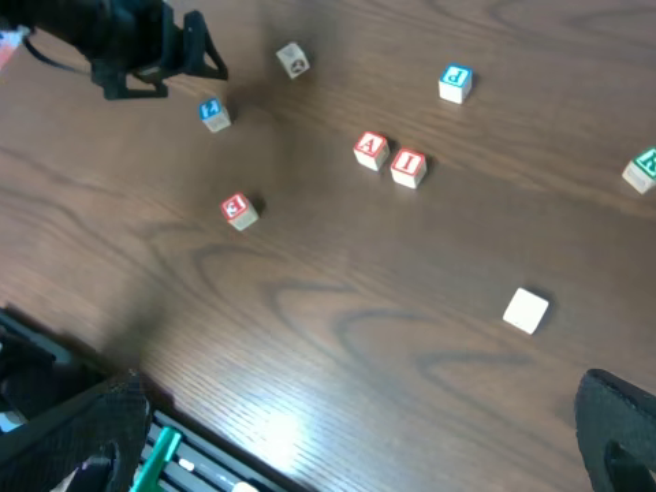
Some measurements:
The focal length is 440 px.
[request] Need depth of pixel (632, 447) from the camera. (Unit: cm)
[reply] About 7.1cm
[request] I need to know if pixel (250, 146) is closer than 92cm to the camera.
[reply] Yes
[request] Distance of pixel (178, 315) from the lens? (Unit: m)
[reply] About 0.549m
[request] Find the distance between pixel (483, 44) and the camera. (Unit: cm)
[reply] About 56.6cm
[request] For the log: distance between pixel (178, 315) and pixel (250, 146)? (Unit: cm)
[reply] About 24.0cm
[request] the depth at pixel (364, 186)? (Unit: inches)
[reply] About 21.2in
